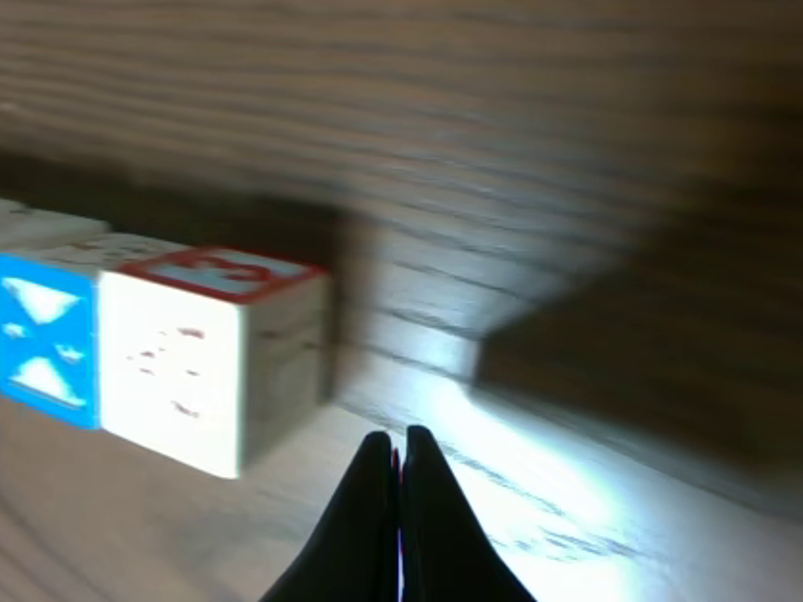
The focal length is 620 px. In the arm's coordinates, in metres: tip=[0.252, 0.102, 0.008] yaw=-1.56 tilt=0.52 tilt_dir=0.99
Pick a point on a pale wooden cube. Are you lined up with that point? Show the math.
Pale wooden cube: at (211, 311)
Going straight down, the gripper lands at: (440, 425)
Error right in the picture ≈ -0.027 m
Error up in the picture ≈ 0.026 m
Picture right, in the arm's axes = (cos(yaw), sin(yaw)) = (cos(-1.56), sin(-1.56)) = (0.011, -1.000)
Picture up, in the arm's axes = (-sin(yaw), cos(yaw)) = (1.000, 0.011)
Move = error right · picture right + error up · picture up = -0.027 · (0.011, -1.000) + 0.026 · (1.000, 0.011) = (0.026, 0.027) m
Goal = tip + move = (0.252, 0.102) + (0.026, 0.027) = (0.278, 0.129) m
Distance to move = √(0.026² + 0.027²) = 0.037 m
Lined up (within 0.02 m)? 0.037 ≥ 0.02, so no
